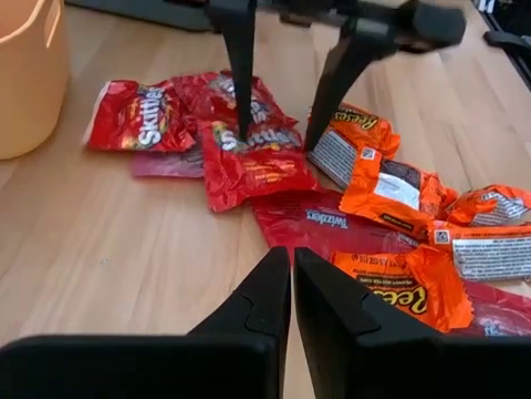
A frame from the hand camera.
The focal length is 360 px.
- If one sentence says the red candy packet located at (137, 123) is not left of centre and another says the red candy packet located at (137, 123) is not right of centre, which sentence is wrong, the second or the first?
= the first
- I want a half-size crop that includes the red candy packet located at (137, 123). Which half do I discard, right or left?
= right
